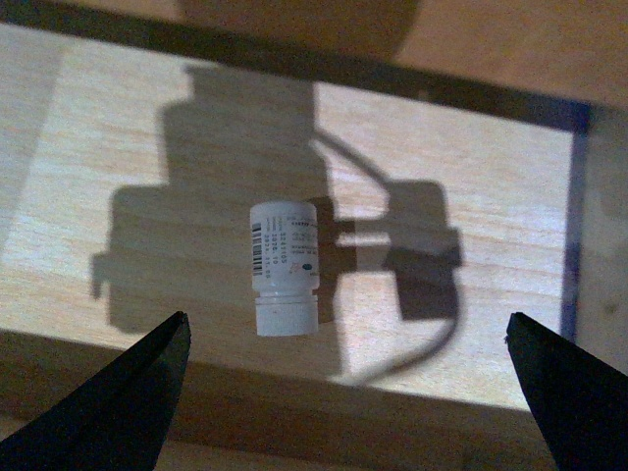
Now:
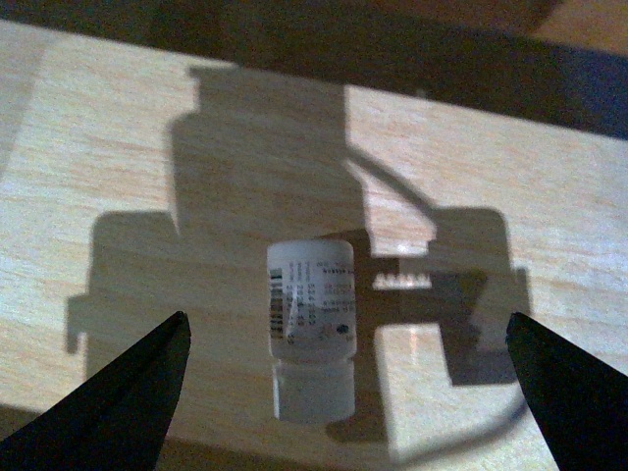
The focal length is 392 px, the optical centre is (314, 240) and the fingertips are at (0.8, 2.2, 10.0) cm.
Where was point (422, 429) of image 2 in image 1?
[373, 349]
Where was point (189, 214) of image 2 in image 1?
[187, 186]
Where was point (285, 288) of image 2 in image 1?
[263, 237]
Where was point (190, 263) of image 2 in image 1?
[189, 225]
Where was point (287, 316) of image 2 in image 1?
[265, 257]
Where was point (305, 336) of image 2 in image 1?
[278, 271]
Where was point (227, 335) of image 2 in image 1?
[220, 279]
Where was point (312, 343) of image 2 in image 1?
[284, 277]
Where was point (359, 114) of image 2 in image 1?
[323, 105]
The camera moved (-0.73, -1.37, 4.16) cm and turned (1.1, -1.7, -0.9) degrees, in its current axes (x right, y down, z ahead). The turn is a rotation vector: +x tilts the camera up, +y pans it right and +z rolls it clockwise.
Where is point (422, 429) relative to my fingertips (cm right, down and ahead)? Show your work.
Same point in image 1: (373, 349)
Lens distortion: small
With the camera's turn undone = (373, 349) rotated by (-1.1, 1.7, 0.9) degrees = (384, 359)
Parallax in y = 359 - 429 = -70 px
Pixels from centre = 359 - 240 = 119 px
Depth = (focal length * move down - pixels from centre * move ahead) / parallax = (392 * (-1.37) - 119 * 4.16) / (-70) = (-537.04 - 495.04) / (-70) = -1032.08 / (-70) = 14.7 cm
Right of the camera = (x - centre x) * depth / focal length = (422 - 314) * 14.7 / 392 = 4.0 cm
Down from the camera = (y - centre y) * depth / focal length = (429 - 240) * 14.7 / 392 = 7.1 cm
Offset = (right, down, depth) - fingertips = (4.0, 7.1, 14.7) - (0.8, 2.2, 10.0) = (3.2, 4.9, 4.7) cm
Between the fingers? no
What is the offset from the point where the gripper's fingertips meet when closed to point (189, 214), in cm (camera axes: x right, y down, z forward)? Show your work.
Same point in image 1: (187, 186)
Lens distortion: small
With the camera's turn undone = (187, 186) rotated by (-1.1, 1.7, 0.9) degrees = (201, 192)
Parallax in y = 192 - 214 = -22 px
Pixels from centre = 192 - 240 = -48 px
Depth = (focal length * move down - pixels from centre * move ahead) / parallax = (392 * (-1.37) - (-48) * 4.16) / (-22) = (-537.04 - (-199.68)) / (-22) = -337.36 / (-22) = 15.3 cm
Right of the camera = (x - centre x) * depth / focal length = (189 - 314) * 15.3 / 392 = -4.9 cm
Down from the camera = (y - centre y) * depth / focal length = (214 - 240) * 15.3 / 392 = -1.0 cm
Offset = (right, down, depth) - fingertips = (-4.9, -1.0, 15.3) - (0.8, 2.2, 10.0) = (-5.7, -3.2, 5.3) cm
Between the fingers? no
